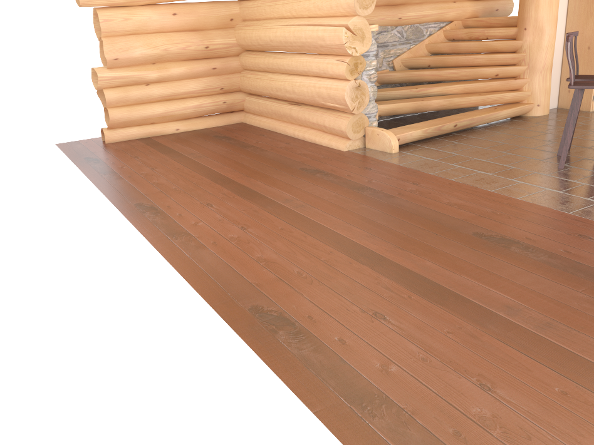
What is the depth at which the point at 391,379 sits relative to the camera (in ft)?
8.84

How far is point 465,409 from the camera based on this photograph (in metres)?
2.46

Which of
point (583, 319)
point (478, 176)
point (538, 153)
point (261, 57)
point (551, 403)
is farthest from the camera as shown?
point (261, 57)

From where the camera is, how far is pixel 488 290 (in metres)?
3.47

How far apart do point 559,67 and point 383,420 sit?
26.7 feet

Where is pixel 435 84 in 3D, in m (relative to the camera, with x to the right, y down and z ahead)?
(2.09, -2.08, 8.39)

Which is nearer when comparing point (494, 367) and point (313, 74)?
point (494, 367)

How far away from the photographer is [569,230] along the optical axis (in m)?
4.27

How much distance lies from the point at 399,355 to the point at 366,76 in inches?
194

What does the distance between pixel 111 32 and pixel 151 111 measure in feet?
4.20

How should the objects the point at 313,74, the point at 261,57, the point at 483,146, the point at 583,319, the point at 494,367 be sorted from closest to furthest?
the point at 494,367 → the point at 583,319 → the point at 483,146 → the point at 313,74 → the point at 261,57

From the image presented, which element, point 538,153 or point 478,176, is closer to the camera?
point 478,176

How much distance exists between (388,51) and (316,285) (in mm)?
5989

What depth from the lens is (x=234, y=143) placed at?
8.08 metres

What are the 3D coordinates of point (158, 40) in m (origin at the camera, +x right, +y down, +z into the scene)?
(-2.12, -2.80, 8.54)

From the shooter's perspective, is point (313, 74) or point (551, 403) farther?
point (313, 74)

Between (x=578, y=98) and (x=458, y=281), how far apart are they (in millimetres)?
3110

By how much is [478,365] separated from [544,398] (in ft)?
1.14

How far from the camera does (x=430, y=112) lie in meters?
9.34

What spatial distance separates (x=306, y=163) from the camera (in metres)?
6.70

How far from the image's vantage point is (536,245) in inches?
160

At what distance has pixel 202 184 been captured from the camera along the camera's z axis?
20.1ft

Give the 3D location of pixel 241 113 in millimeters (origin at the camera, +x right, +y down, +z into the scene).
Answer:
(-965, -1896, 9675)
